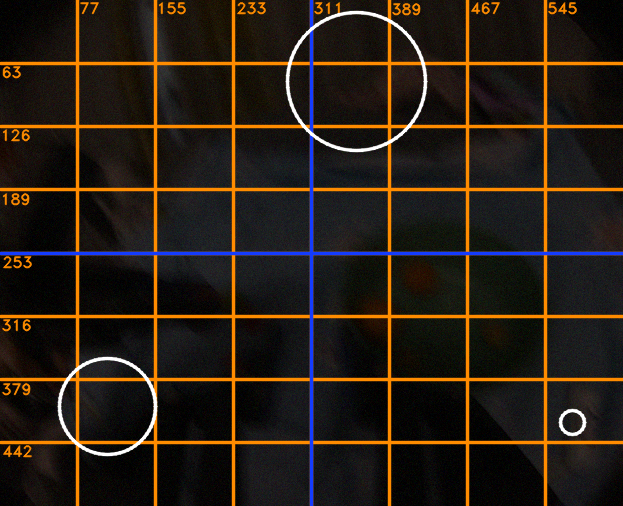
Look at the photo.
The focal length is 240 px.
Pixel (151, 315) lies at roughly 11 cm from the camera.
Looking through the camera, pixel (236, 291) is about 30 cm away.
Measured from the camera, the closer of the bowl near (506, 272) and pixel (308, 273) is the bowl near (506, 272).
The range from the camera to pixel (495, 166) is 38 cm.
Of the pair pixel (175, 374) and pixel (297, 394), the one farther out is pixel (175, 374).
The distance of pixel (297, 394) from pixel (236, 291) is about 16 cm.
